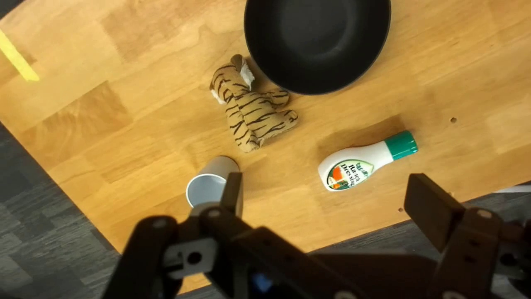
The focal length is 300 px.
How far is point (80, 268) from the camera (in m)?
1.898
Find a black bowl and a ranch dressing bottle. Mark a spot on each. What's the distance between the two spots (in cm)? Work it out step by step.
Black bowl: pixel (316, 38), depth ≈ 42.5 cm
Ranch dressing bottle: pixel (351, 164), depth ≈ 46.2 cm
Difference in the image plane ≈ 18.7 cm
Depth difference = 46.2 - 42.5 = 3.7 cm
Straight-line distance = √(difference in the image plane² + depth difference²) = √(18.7² + 3.7²) = 19.1 cm
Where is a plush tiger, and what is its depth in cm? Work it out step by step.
Pixel: (257, 123)
Opposite edges: (232, 57), (271, 137)
Apparent span = √((271 - 232)² + (137 - 57)²) = 89 px
True span ≈ 12.1 cm
Distance = focal length · true span / apparent span = 300 · 12.1 / 89 = 40.8 cm
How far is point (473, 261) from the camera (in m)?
0.084
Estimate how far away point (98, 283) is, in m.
1.940
